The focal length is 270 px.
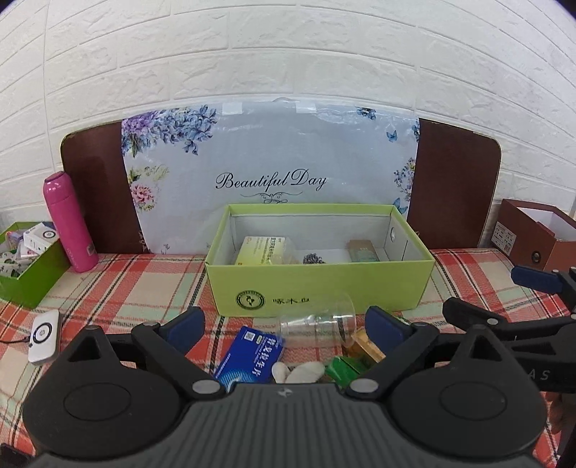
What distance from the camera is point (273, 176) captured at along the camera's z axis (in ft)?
1.33

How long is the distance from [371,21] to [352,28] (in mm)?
36

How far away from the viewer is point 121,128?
1.151 feet

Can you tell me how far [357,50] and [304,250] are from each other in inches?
13.76

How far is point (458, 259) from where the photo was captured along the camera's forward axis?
432 mm

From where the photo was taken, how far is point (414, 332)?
3.57 inches

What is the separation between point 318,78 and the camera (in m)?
0.35

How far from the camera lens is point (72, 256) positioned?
394 mm

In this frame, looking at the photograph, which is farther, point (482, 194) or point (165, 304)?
point (482, 194)

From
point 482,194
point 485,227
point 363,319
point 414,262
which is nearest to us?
point 414,262

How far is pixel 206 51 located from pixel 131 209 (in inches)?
11.69

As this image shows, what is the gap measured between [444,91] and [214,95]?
388 mm

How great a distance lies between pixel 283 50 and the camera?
0.32 meters

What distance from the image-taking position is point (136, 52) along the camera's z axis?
300 millimetres

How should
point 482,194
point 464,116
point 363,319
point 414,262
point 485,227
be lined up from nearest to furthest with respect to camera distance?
point 414,262, point 363,319, point 464,116, point 482,194, point 485,227

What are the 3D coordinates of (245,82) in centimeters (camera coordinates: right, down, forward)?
(-5.9, -24.2, 34.8)

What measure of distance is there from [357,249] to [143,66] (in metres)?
0.47

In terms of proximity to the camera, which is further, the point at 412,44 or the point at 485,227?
the point at 485,227

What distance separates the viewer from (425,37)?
29.8 cm

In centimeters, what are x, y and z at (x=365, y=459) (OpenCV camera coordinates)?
(1.5, 3.9, 3.5)

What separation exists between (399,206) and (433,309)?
0.19 metres

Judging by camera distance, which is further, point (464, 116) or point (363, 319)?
point (464, 116)

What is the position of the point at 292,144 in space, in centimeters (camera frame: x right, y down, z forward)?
(1.1, -14.7, 38.0)
